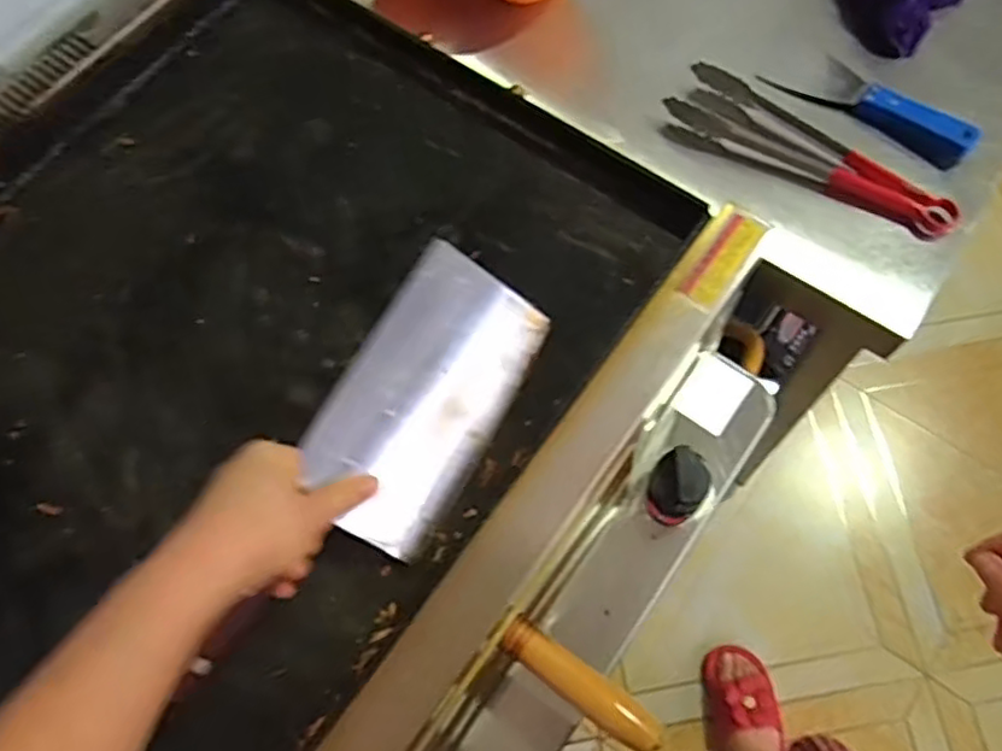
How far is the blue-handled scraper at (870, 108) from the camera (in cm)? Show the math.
Edges: (756, 77), (947, 170)
Actual size ≈ 20.9 cm
Apparent size = sqrt((947 - 756)^2 + (170 - 77)^2) = 212 px
Focal length ≈ 750 px
Distance from the camera = focal length * actual size / apparent size = 750 * 20.9 / 212 = 73.9 cm
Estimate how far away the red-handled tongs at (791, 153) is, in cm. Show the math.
Edges: (672, 96), (948, 233)
Actual size ≈ 30.0 cm
Apparent size = sqrt((948 - 672)^2 + (233 - 96)^2) = 308 px
Distance from the camera = focal length * actual size / apparent size = 750 * 30.0 / 308 = 73.1 cm
